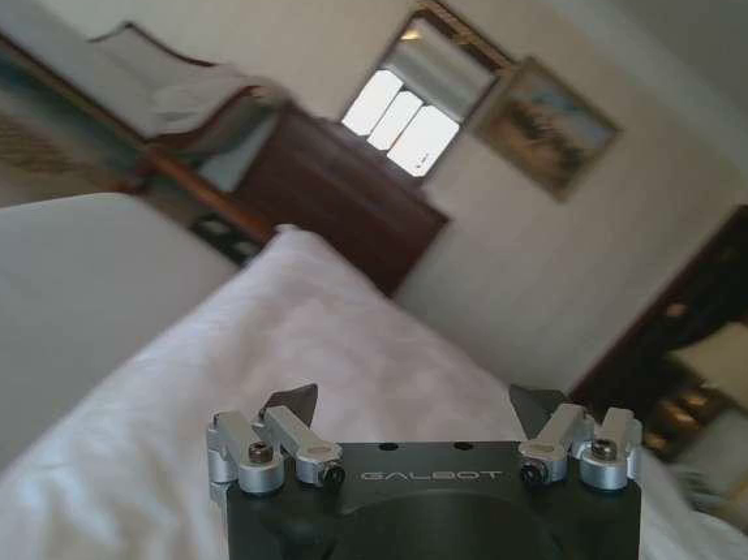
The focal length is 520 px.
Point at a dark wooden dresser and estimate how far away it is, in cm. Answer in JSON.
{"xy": [314, 179], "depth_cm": 292.3}
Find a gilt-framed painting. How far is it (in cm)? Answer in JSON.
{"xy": [540, 124], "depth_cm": 328.4}
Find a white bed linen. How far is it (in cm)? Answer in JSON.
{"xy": [106, 504], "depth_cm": 42.8}
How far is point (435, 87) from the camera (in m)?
3.20
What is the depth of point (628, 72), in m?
3.21
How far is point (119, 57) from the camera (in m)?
3.05
